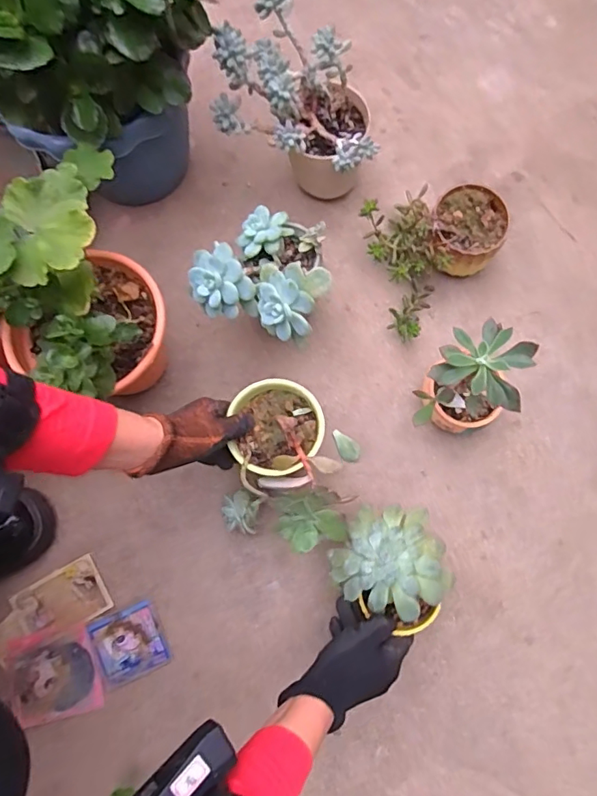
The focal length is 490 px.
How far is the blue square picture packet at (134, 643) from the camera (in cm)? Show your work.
Edges: (96, 656), (163, 631)
True size ≈ 8.6 cm
Size in pixels = √((163 - 96)² + (656 - 631)²) = 72 px
Depth = focal length × true size / size in pixels = 490 × 8.6 / 72 = 58.5 cm
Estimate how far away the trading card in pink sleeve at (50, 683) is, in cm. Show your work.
Edges: (10, 697), (100, 673)
True size ≈ 11.1 cm
Size in pixels = √((100 - 10)² + (697 - 673)²) = 93 px
Depth = focal length × true size / size in pixels = 490 × 11.1 / 93 = 58.5 cm
